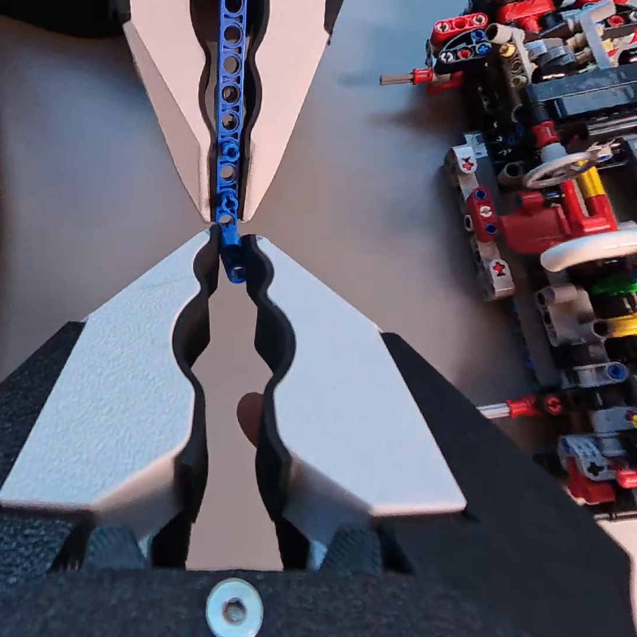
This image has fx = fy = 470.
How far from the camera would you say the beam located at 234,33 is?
5.2 in
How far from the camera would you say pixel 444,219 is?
9.2 in
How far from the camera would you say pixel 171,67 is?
5.2 in
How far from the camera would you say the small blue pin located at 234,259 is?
5.5 in
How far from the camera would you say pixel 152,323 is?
3.6 in
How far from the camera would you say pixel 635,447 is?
7.0 in
